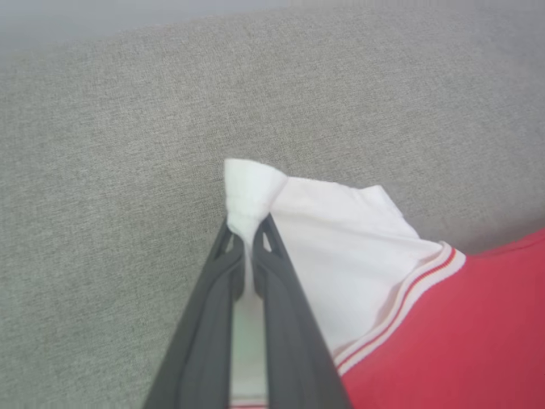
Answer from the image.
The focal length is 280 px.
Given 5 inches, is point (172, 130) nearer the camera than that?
No.
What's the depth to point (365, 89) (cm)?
22.8 centimetres.
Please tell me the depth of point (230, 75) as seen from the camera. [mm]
210 millimetres.
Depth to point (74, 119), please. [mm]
177 millimetres.
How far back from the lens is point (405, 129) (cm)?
22.2 centimetres.
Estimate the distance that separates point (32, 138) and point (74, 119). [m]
0.028 metres.
